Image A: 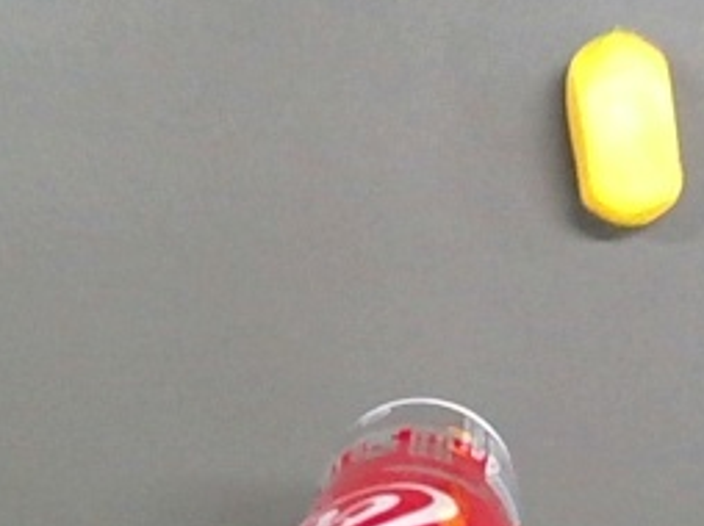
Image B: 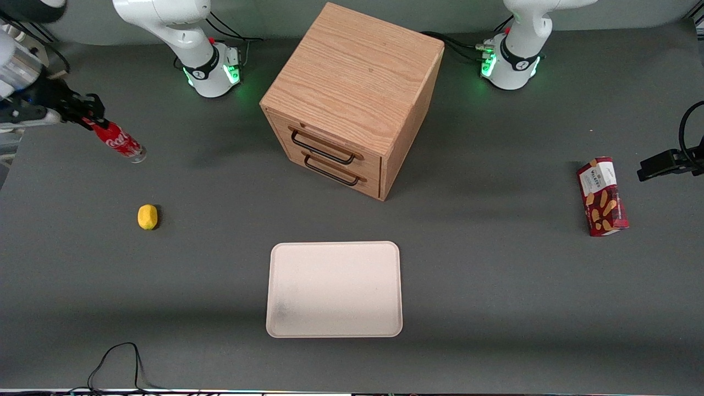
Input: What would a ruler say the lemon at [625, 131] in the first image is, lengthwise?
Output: approx. 8 cm
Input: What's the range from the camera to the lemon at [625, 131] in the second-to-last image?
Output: approx. 45 cm
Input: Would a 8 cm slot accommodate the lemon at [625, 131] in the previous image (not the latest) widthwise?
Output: yes
